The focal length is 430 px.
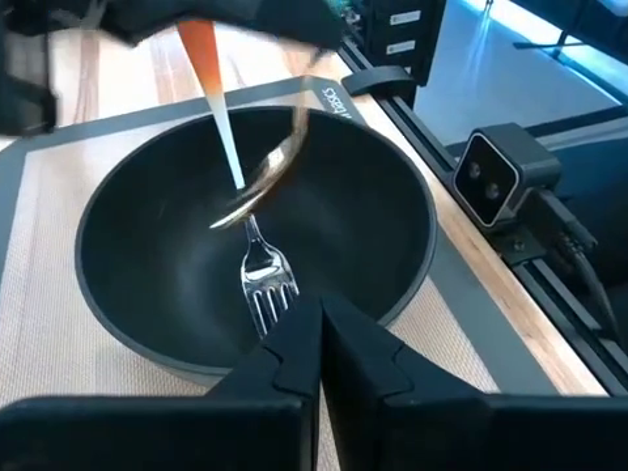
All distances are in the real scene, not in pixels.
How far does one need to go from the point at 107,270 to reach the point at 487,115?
1841 mm

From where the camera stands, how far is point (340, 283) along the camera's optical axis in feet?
0.75

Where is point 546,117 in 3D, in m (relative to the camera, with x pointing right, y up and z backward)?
(0.920, 0.471, -1.758)

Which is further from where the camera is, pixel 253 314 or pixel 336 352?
pixel 253 314

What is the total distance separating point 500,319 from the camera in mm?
231

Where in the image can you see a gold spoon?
(278,166)

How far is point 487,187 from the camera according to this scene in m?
0.25

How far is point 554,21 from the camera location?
2134 millimetres

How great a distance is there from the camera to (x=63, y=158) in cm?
33.0

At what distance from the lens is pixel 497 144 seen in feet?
0.78

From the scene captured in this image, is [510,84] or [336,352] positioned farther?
[510,84]

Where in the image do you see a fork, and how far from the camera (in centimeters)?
(267, 283), 21.7 centimeters

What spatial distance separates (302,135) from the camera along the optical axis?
0.760 ft

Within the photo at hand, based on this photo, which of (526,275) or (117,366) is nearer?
(117,366)

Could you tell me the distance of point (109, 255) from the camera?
0.19m

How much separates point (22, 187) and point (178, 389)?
0.22m

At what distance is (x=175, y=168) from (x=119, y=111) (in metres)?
0.19

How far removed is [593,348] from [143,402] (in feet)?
0.82

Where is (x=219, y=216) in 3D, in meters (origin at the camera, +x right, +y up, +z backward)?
(-0.056, 0.011, -0.246)

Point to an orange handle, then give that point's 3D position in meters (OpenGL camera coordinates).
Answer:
(199,52), at (-0.045, 0.072, -0.165)
